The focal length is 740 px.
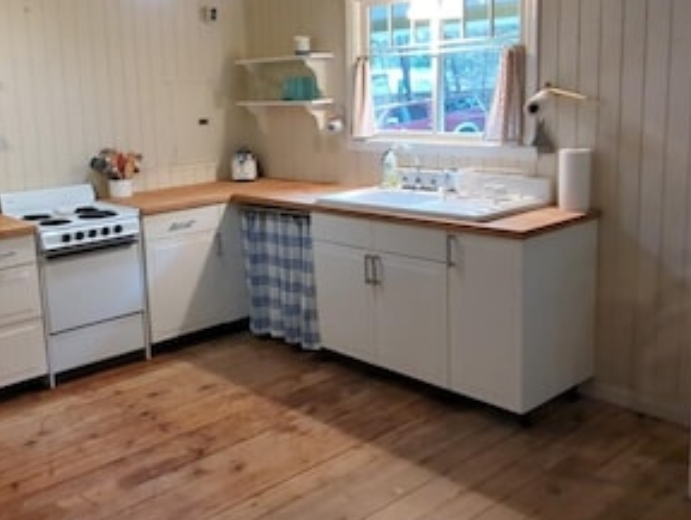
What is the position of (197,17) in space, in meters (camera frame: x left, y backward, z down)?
(0.96, -4.62, -1.57)

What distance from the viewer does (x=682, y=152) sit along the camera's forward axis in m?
3.12

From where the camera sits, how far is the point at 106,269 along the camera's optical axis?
380 cm

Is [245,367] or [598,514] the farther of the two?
[245,367]

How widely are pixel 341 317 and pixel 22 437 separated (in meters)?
1.62

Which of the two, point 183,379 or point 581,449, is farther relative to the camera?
point 183,379

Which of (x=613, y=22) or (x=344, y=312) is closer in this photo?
(x=613, y=22)

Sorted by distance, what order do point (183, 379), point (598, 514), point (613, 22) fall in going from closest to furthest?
point (598, 514) < point (613, 22) < point (183, 379)

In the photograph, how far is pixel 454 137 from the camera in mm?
3881

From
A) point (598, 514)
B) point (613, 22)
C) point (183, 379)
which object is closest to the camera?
point (598, 514)

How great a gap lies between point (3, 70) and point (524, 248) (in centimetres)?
285

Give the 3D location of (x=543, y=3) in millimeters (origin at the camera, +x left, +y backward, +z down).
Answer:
(-886, -3394, -1174)

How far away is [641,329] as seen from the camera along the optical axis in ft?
11.1

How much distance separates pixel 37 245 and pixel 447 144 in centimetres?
215

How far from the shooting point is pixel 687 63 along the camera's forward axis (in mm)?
3025

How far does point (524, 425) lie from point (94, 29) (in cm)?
315

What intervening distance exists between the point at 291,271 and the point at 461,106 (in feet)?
4.17

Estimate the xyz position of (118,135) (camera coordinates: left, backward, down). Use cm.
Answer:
(139, -437, -77)

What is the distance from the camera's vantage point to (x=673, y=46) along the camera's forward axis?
120 inches

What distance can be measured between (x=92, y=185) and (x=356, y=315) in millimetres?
1793

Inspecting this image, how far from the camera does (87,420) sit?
3.35 m

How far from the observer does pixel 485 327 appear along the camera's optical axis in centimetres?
323

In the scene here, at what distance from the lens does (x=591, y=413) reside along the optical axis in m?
3.45
